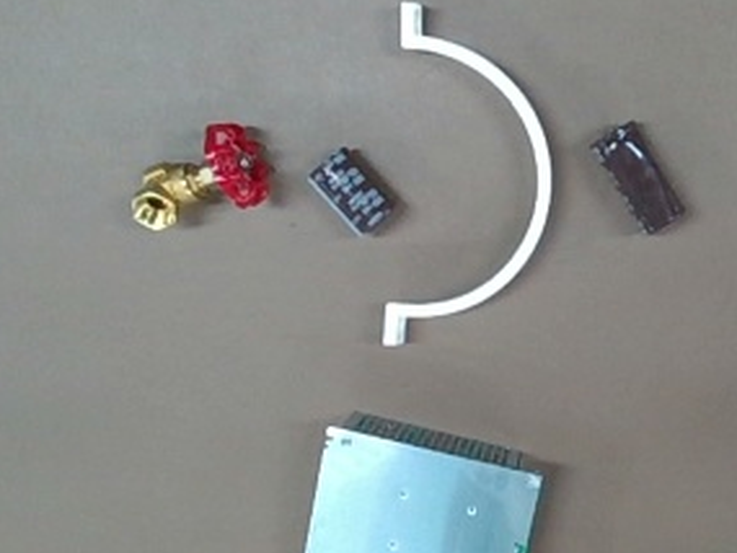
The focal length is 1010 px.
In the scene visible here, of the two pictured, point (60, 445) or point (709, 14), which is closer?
point (709, 14)

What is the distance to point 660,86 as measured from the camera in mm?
567

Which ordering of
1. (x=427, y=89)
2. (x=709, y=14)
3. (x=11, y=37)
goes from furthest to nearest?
(x=11, y=37) > (x=427, y=89) > (x=709, y=14)

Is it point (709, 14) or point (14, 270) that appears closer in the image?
point (709, 14)

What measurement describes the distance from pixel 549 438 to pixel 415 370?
0.306 ft

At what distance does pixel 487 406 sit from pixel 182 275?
0.672 feet

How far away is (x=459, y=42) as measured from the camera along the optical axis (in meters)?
0.59

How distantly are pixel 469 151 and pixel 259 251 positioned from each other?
143mm

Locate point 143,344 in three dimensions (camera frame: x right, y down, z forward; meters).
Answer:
(-0.137, 0.043, 0.658)

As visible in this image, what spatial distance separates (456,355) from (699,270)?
157 mm

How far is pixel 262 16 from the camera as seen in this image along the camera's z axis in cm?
61.2

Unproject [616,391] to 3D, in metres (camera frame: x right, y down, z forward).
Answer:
(0.152, 0.070, 0.598)

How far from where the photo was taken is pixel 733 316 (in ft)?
1.89

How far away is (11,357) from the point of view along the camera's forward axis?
0.68 m

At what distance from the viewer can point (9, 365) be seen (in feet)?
2.23

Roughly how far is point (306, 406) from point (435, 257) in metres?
0.13

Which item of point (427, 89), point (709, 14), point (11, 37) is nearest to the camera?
point (709, 14)

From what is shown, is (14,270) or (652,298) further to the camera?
(14,270)

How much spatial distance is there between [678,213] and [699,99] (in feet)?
0.23

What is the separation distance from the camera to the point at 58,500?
0.69 m

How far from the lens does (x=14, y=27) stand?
25.41 inches

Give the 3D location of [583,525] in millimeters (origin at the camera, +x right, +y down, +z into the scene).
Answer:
(135, 157, 614)

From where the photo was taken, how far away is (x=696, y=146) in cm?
56.7
